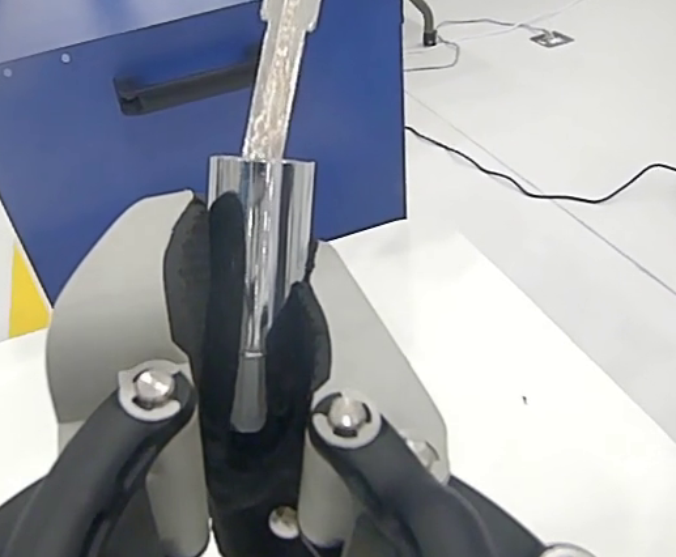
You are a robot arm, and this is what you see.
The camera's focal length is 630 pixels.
Query: What is the distance between the camera and the lock located at [277, 196]?
1: 4.2 inches
2: 7.1 inches
Result: 1
Query: What is the distance between the camera and point [34, 196]?
1: 7.3 inches
2: 21.6 inches
3: 12.5 inches
Result: 2
Query: What is the distance between the camera and the key located at [300, 12]?
1: 2.6 inches
2: 4.5 inches
Result: 2
Query: What is the distance between the camera and point [63, 203]?
1: 11.9 inches
2: 22.0 inches
Result: 2
Query: What is the distance between the camera and point [4, 390]?
1: 36.0 inches
2: 19.2 inches
3: 5.5 inches
4: 10.3 inches
Result: 2
Query: What is the distance between the camera and point [500, 409]?
1: 31.5 inches
2: 9.8 inches
3: 17.6 inches
Result: 3
Query: Which is farther from the spot the photo was taken from, point [287, 331] or point [3, 318]?
1: point [3, 318]
2: point [287, 331]
Result: 1
